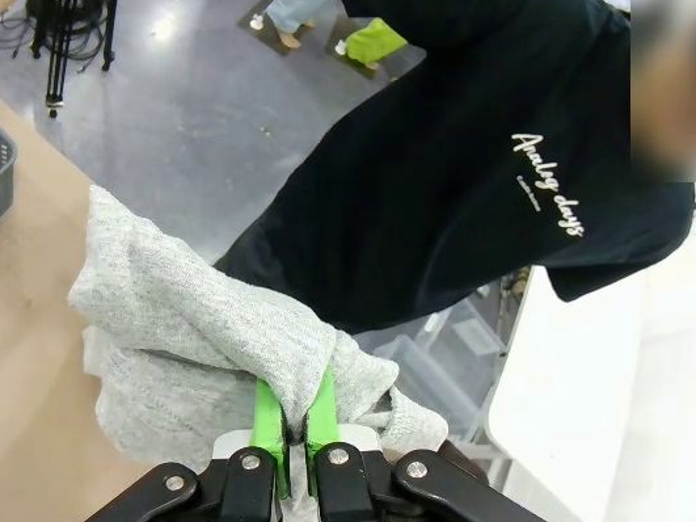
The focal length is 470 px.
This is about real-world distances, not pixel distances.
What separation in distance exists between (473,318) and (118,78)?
5.888 ft

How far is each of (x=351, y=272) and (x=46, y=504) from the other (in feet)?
1.784

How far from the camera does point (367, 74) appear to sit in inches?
92.99

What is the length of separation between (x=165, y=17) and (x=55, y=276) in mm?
1702

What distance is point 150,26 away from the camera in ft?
5.685

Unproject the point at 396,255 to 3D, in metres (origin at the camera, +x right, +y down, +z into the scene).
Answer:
(0.066, -0.008, 0.651)

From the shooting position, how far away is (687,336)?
65.86 inches

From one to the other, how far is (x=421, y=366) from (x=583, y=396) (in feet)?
2.754

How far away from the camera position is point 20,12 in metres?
1.416

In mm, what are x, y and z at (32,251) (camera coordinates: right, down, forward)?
(-413, -17, 531)

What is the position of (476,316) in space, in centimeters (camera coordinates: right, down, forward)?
(57.8, 24.6, 208.3)

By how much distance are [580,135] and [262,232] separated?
58.6cm

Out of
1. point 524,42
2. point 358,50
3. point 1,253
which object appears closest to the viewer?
point 524,42

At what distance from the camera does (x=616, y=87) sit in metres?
0.391

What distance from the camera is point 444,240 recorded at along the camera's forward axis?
1.910 ft

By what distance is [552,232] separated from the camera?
0.501 m

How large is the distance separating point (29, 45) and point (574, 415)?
219.6 cm

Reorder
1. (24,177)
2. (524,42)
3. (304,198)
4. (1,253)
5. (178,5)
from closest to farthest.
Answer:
(524,42), (1,253), (24,177), (304,198), (178,5)

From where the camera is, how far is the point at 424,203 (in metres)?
0.581

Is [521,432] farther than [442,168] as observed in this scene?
Yes

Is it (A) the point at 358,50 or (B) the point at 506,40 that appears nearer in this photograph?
(B) the point at 506,40

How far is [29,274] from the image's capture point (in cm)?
52.2

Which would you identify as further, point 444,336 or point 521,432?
point 444,336
